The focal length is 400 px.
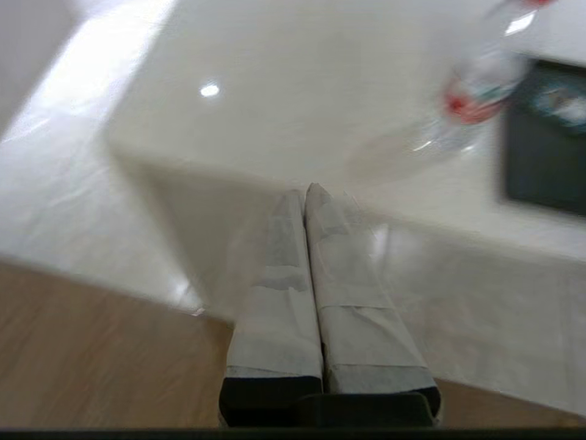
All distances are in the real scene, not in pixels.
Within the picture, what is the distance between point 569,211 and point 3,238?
159.3cm

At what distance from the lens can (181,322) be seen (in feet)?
3.687

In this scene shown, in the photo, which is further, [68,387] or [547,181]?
[68,387]

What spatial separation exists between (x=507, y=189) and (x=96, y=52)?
165.9cm

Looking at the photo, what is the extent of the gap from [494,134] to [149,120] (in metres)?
0.440

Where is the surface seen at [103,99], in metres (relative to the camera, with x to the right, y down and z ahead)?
(-0.741, -0.469, 1.519)

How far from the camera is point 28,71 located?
1.508 meters

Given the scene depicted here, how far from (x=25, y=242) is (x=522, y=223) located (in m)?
1.479

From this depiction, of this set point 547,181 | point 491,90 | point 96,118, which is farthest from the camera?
point 96,118

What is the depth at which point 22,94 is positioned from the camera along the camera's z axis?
1.512 meters

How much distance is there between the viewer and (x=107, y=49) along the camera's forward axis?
62.53 inches

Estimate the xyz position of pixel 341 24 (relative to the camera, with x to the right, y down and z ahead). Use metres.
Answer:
(0.072, -0.293, 0.608)

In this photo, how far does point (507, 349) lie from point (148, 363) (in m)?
1.036

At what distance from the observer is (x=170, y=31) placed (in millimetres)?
573

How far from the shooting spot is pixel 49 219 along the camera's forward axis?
1.369 m

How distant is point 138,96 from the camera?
0.516 meters

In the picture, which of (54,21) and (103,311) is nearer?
(103,311)

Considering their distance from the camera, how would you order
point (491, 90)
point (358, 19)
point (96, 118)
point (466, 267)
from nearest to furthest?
point (491, 90), point (358, 19), point (466, 267), point (96, 118)

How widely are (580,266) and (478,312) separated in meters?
0.838

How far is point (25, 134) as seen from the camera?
1480 millimetres

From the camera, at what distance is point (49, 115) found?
4.960 ft

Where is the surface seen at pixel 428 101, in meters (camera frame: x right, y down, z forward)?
(0.181, -0.158, 0.548)

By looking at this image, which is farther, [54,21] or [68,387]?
[54,21]
